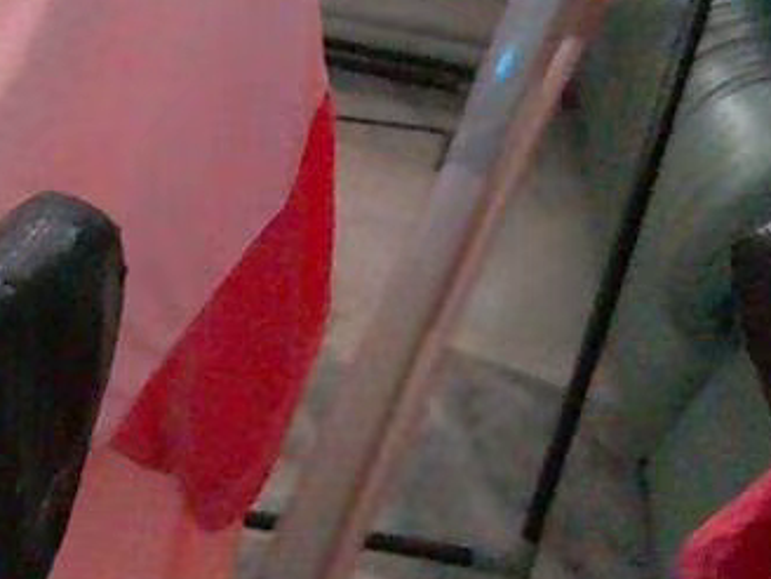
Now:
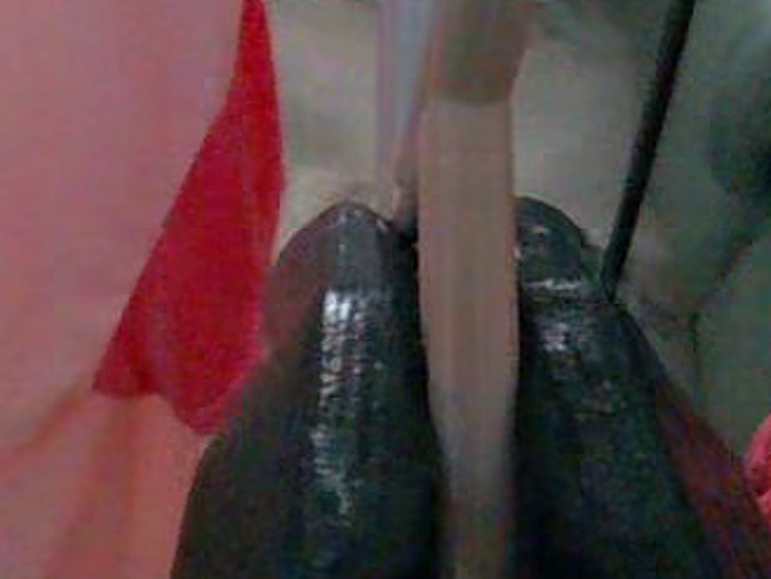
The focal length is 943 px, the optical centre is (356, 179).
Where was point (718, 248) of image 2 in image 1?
[671, 391]
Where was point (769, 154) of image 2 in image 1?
[725, 303]
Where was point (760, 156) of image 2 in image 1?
[716, 304]
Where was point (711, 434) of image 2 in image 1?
on the gripper
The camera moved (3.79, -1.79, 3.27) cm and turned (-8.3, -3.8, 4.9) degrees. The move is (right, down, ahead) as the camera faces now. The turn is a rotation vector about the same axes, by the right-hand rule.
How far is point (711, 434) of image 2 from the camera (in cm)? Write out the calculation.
Match in image 1: it moves with the camera, so can't triangulate
Depth by eye ~ 6.4 cm
